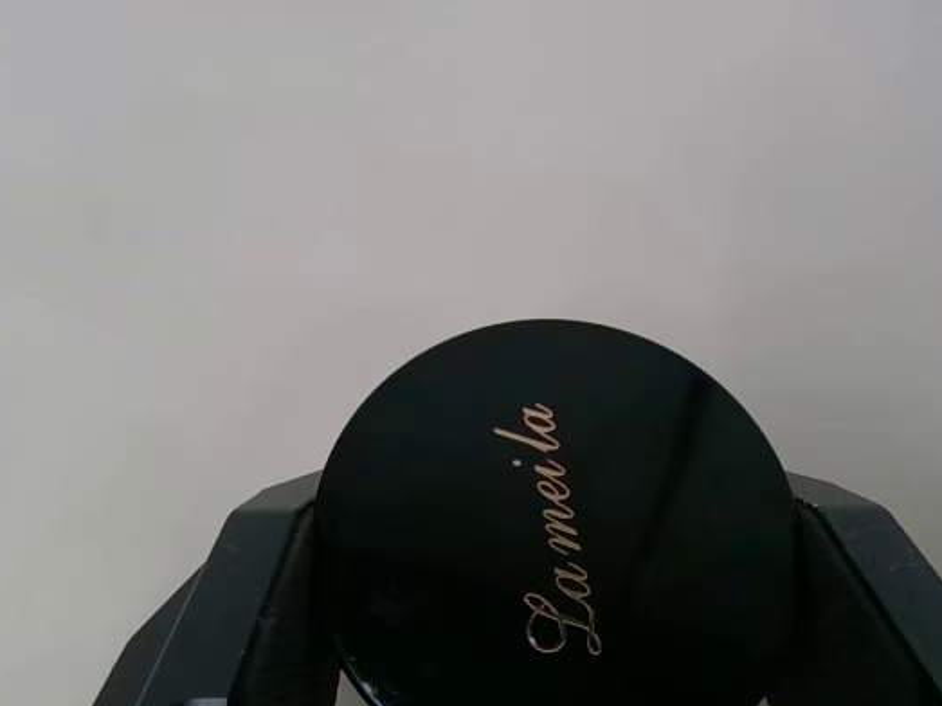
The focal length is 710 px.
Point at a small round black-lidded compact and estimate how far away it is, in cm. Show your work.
Location: (557, 517)
Endpoints: (316, 556), (793, 556)
Apparent span = 793 − 316 = 477 px
Actual span ≈ 4.9 cm
Distance = focal length × actual span ÷ apparent span = 710 × 4.9 ÷ 477 = 7.3 cm
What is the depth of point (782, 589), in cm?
7.1
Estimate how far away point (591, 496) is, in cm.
7.5
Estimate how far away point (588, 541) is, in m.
0.07
